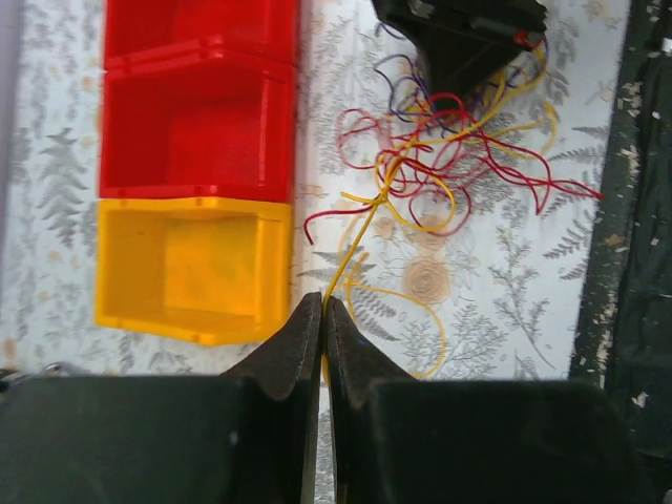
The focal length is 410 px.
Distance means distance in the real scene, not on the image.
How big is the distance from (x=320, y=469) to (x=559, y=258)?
0.268 m

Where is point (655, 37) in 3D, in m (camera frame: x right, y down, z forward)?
(0.229, -0.152, 0.284)

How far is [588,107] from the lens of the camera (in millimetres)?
296

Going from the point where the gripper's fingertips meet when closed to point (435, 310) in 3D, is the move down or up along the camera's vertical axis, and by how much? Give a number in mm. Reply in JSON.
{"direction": "down", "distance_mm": 27}

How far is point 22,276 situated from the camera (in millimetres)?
560

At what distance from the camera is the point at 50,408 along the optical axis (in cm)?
3.2

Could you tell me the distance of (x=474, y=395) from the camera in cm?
3.3

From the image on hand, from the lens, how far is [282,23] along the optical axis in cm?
35.5

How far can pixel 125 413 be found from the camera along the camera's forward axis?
0.032 meters

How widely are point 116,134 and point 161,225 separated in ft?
0.328

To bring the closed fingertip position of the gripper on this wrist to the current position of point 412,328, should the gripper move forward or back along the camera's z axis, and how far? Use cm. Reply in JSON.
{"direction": "forward", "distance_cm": 19.9}

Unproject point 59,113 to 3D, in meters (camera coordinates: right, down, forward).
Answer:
(-0.349, -0.184, 0.529)

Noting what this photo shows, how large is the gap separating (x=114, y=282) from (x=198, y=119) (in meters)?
0.188

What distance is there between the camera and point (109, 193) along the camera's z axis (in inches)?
14.91

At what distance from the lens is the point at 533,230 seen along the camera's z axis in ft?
1.019

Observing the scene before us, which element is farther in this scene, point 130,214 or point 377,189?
point 130,214

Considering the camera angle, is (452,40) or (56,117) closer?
(452,40)

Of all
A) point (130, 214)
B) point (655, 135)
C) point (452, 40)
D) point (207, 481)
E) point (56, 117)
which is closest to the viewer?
point (207, 481)

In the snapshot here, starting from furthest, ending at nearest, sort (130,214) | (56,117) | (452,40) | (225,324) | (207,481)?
(56,117), (130,214), (225,324), (452,40), (207,481)

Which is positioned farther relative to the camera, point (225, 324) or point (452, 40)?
point (225, 324)

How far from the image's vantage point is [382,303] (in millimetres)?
358

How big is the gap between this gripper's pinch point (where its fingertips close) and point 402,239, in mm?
214

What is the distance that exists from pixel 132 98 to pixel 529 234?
38.2 centimetres

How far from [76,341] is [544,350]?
0.526 m

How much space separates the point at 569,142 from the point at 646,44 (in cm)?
8.0

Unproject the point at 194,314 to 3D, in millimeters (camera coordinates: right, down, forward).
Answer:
(-133, 59, 411)

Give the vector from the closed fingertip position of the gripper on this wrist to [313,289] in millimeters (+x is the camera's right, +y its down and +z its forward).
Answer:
(-12, 13, 235)
